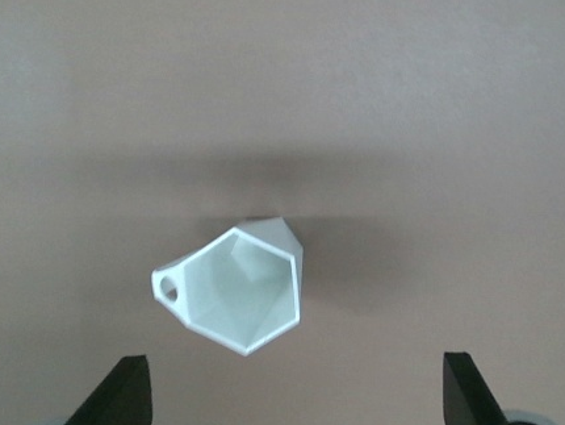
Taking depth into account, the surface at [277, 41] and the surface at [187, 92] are 0.087 metres apart.
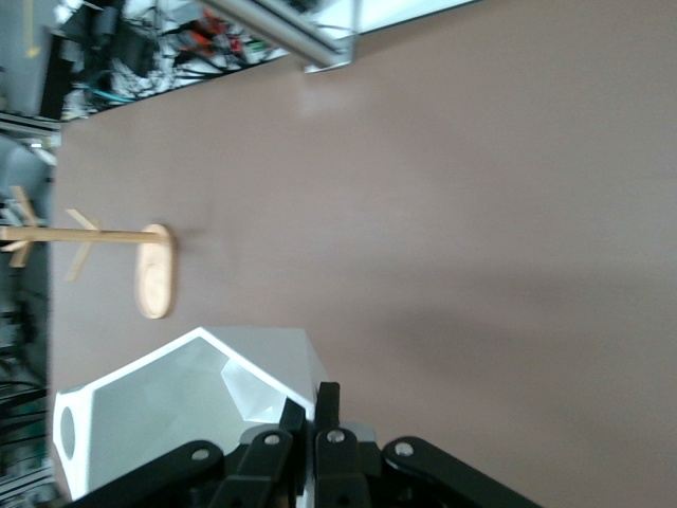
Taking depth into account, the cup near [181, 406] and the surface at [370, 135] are 0.488 metres apart.
